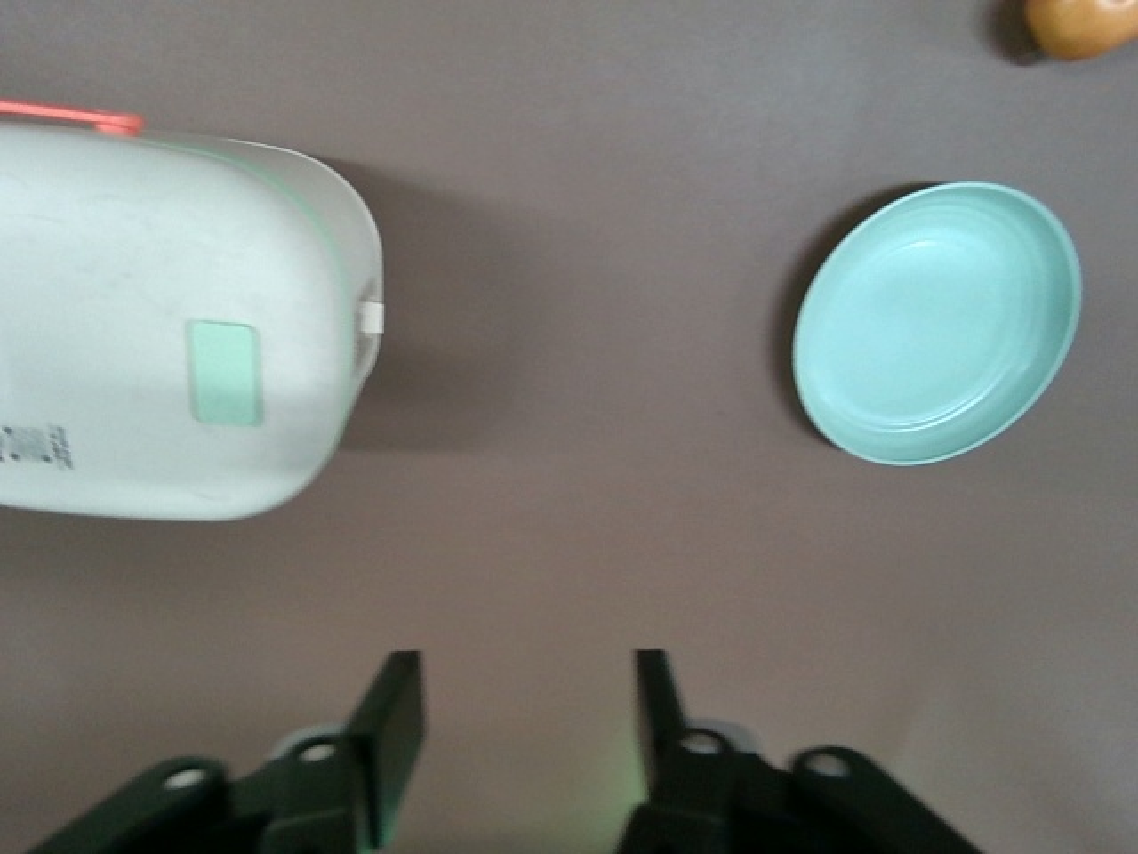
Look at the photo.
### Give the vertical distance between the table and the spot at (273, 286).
0.180 m.

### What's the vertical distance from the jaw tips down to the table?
0.335 m.

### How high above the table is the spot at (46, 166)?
0.176 m.

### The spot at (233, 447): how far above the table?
0.180 m.

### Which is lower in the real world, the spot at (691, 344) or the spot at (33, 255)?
The spot at (691, 344).

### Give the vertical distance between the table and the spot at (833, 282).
0.016 m.

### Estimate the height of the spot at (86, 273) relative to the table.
0.184 m.

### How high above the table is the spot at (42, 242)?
0.184 m.

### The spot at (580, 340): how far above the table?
0.000 m.

